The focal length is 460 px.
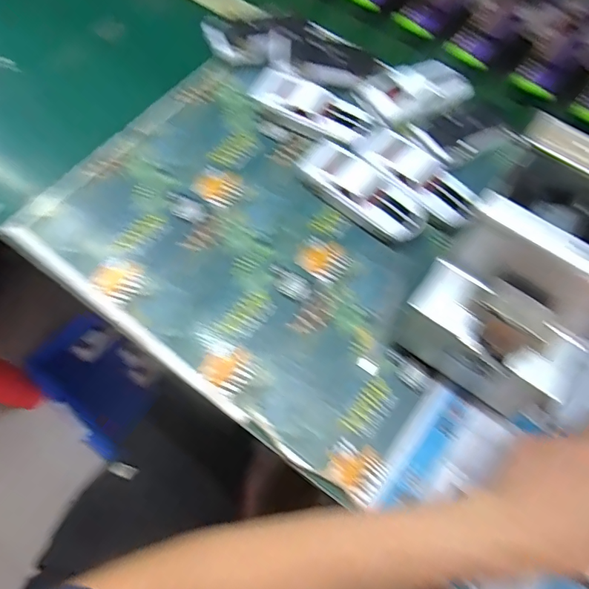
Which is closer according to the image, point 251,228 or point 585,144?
point 585,144

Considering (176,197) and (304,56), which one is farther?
(304,56)

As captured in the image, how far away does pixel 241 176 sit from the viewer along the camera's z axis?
50.9 centimetres

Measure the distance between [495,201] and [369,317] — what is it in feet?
0.521

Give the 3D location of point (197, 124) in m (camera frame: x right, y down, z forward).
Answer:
(-0.114, -0.199, 0.540)

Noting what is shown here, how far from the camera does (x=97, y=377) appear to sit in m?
1.119

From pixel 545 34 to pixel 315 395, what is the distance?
0.554m

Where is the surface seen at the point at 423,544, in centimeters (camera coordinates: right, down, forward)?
(8.6, 16.6, 30.6)

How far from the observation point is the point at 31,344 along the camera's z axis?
41.91 inches

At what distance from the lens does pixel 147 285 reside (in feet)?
1.484

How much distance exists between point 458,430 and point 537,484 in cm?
9.3

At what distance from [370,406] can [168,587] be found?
20.7 cm

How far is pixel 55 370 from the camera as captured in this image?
1092 millimetres

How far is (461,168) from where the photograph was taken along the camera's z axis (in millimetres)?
472

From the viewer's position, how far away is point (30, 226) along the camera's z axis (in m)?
0.476

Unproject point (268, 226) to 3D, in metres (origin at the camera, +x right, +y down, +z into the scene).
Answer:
(-0.027, -0.071, 0.482)

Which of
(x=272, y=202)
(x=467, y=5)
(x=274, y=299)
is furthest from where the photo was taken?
(x=467, y=5)

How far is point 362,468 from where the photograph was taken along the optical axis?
385mm

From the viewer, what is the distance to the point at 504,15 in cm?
60.2

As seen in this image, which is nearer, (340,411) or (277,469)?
(340,411)

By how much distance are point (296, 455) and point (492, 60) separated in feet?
1.707

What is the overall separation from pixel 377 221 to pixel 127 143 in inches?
11.54

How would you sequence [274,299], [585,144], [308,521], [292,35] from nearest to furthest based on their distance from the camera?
[308,521], [585,144], [274,299], [292,35]
